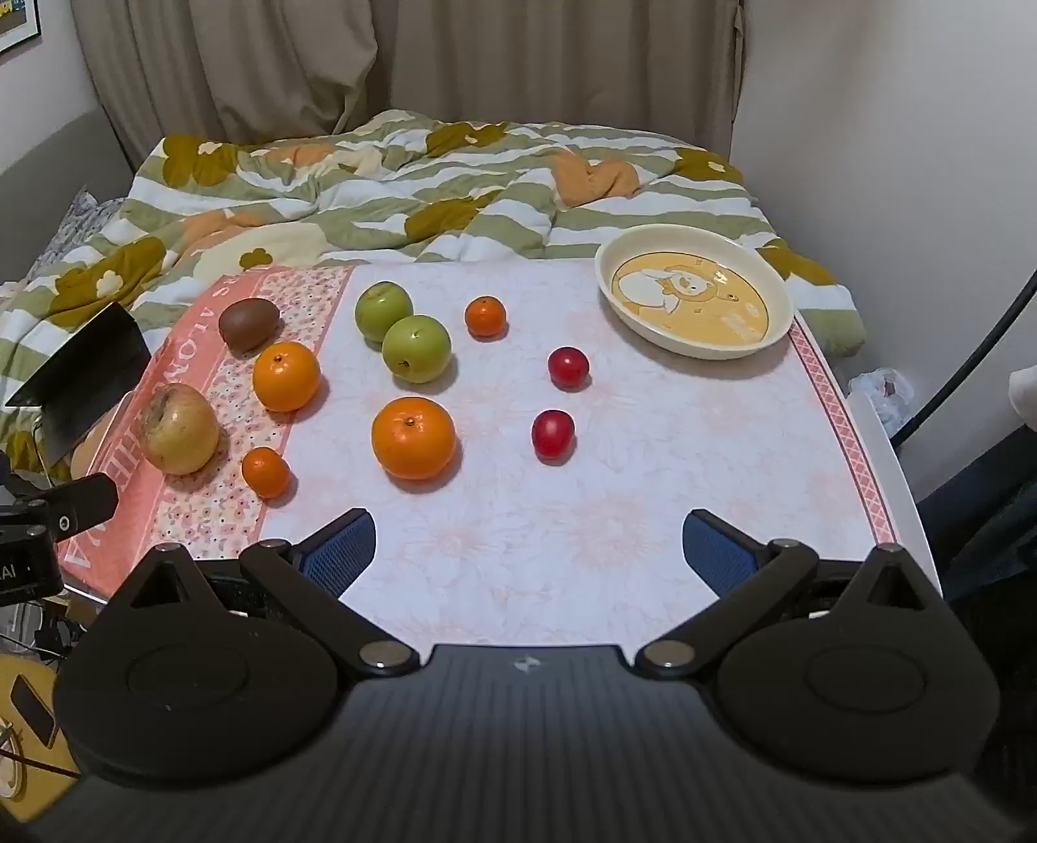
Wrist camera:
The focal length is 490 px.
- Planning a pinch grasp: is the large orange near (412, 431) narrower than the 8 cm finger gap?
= yes
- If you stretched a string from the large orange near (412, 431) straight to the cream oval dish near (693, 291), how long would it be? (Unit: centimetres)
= 31.2
